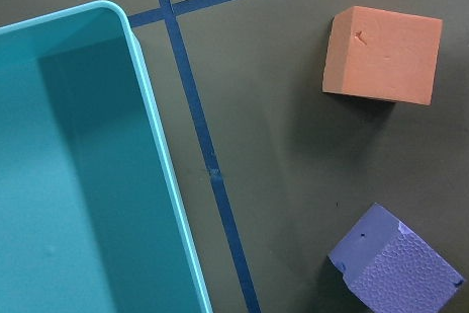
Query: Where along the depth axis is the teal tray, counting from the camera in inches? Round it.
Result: The camera depth at the teal tray is 15 inches.
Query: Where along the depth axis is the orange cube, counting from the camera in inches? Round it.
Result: The camera depth at the orange cube is 13 inches.
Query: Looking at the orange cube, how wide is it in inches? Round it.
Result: In reality, the orange cube is 3 inches wide.
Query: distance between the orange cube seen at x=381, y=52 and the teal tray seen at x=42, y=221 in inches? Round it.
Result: The direct distance between the orange cube seen at x=381, y=52 and the teal tray seen at x=42, y=221 works out to 11 inches.
